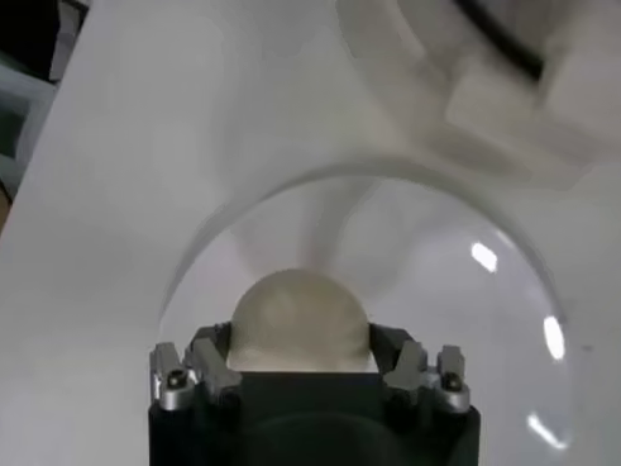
The spot at pixel x=504, y=314 lies at roughly 33.7 centimeters from the camera.
Comparing the spot at pixel x=18, y=89 with the spot at pixel x=290, y=37, the object at greater depth is the spot at pixel x=18, y=89.
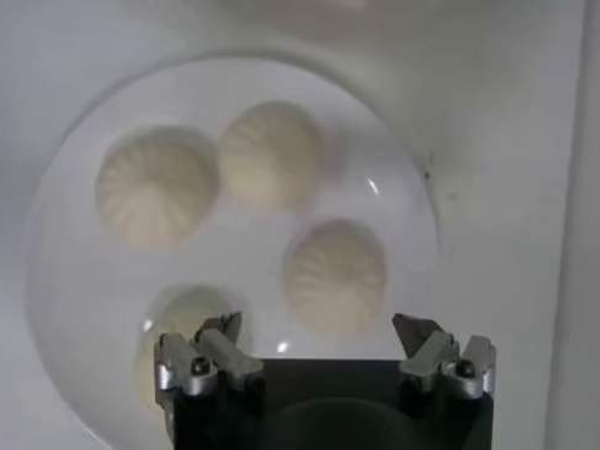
The baozi near x=332, y=275 lies at roughly 33.3 centimeters from the camera.
Comparing the spot at pixel x=166, y=47 with the spot at pixel x=460, y=402, the object at greater depth is the spot at pixel x=166, y=47.
